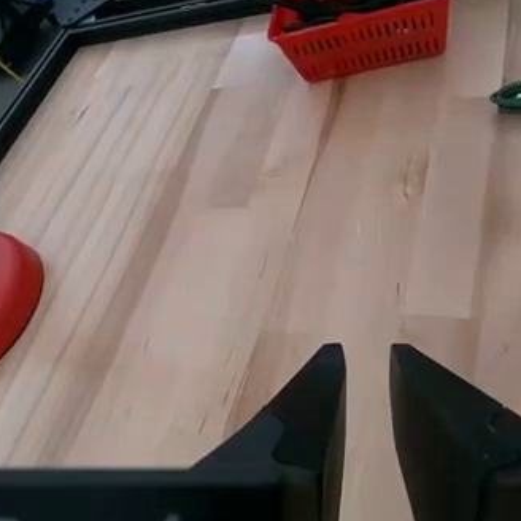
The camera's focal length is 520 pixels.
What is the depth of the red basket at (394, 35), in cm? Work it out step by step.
True size ≈ 13.9 cm
Edge pixels: (277, 45), (447, 29)
Apparent size = √((447 − 277)² + (45 − 29)²) = 171 px
Depth = focal length × true size ÷ apparent size = 520 × 13.9 ÷ 171 = 42.3 cm
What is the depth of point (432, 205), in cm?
35.5
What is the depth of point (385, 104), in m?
0.43
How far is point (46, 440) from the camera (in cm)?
35.4
